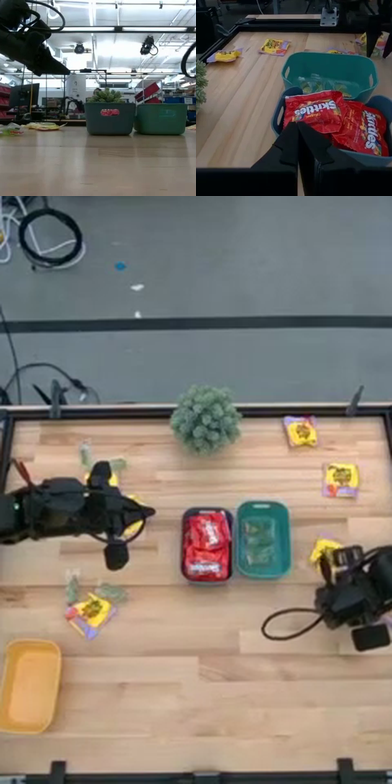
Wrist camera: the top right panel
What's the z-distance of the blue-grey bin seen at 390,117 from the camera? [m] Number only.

0.245

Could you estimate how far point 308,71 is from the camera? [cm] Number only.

37.2

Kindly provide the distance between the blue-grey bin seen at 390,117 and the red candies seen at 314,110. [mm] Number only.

102

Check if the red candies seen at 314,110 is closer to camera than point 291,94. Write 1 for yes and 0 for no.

1

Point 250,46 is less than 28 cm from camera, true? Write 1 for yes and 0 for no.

0

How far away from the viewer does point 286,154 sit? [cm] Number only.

6.5

